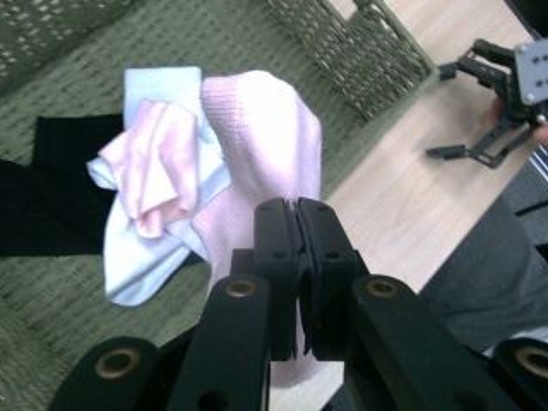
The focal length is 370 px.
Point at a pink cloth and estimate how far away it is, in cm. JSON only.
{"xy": [149, 154], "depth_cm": 29.0}
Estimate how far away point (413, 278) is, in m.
0.41
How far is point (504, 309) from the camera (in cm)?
49.4
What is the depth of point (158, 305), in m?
0.33
